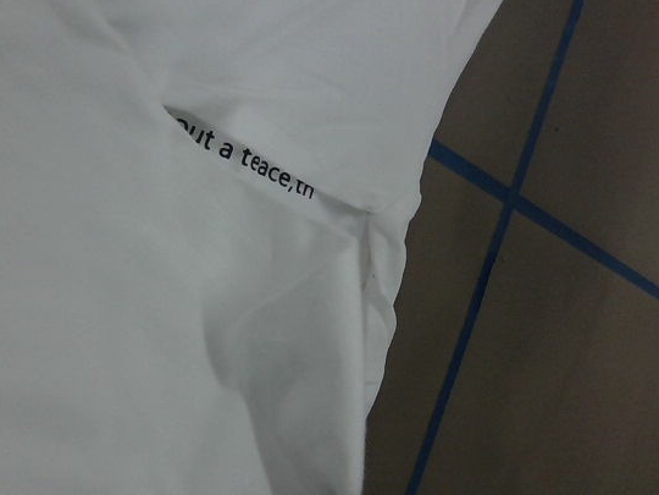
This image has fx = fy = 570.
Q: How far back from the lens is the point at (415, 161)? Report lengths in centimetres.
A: ~29.1 cm.
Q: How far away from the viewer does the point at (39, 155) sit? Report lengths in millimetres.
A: ~191 mm.
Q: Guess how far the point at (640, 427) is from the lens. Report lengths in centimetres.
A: ~53.4 cm.
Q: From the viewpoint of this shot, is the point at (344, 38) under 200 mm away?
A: No.
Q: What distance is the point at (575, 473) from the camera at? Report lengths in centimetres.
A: ~47.2 cm.
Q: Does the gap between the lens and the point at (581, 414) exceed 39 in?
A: No.
